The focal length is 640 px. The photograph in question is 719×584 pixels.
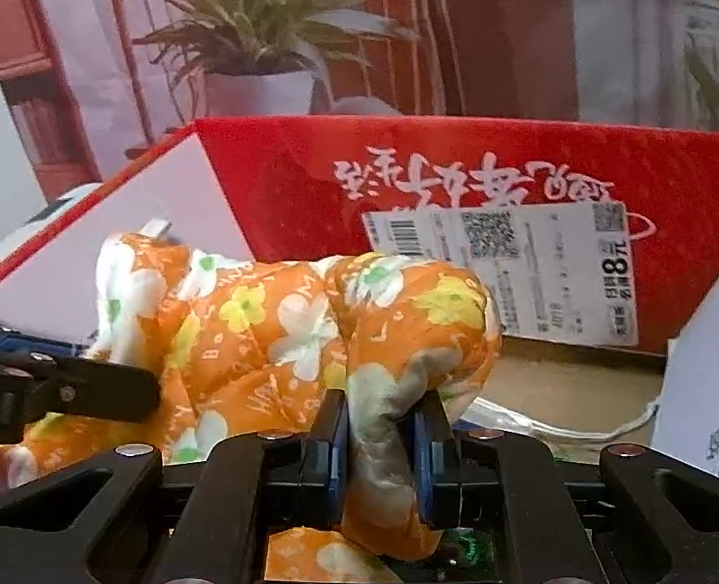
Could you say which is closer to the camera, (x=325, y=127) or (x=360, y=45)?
(x=325, y=127)

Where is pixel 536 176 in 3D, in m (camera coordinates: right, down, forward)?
(0.076, -0.049, 0.269)

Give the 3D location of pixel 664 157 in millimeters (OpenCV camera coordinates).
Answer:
(122, -53, 236)

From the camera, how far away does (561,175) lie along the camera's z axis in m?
0.26

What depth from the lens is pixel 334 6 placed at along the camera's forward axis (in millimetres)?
563

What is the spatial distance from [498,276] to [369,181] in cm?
7.8

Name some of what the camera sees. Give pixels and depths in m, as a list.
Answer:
- printed shipping label (523, 255): 0.294 m

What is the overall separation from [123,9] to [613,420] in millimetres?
688

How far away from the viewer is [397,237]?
0.32 m

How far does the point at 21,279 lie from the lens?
263 millimetres

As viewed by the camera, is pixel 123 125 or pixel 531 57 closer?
pixel 531 57

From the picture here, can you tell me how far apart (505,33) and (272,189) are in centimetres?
29.1

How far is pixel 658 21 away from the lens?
442 millimetres

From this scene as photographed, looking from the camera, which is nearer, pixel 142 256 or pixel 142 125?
pixel 142 256

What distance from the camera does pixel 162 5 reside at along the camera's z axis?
650 mm

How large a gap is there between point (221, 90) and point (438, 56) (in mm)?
260

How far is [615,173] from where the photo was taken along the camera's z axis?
0.25 meters

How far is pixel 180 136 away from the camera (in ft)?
1.13
